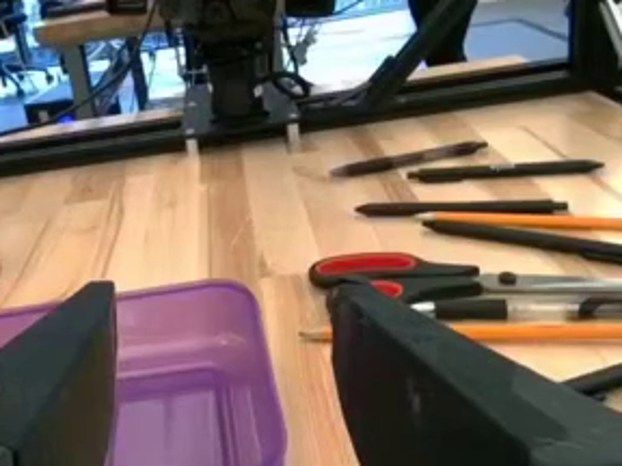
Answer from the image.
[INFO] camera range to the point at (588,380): 36.5 cm
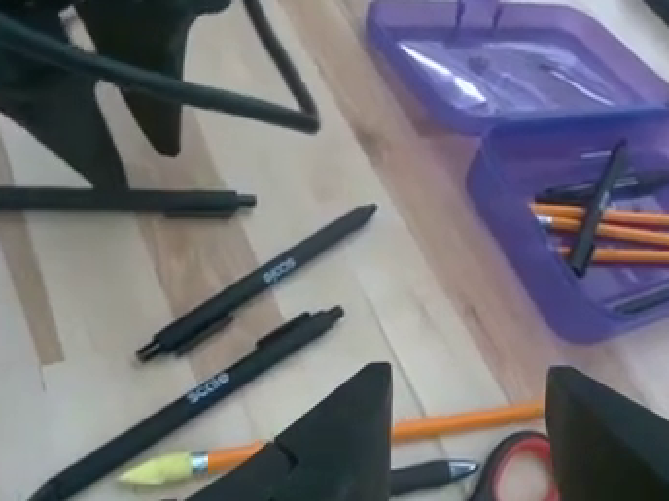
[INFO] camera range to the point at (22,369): 25.6 cm
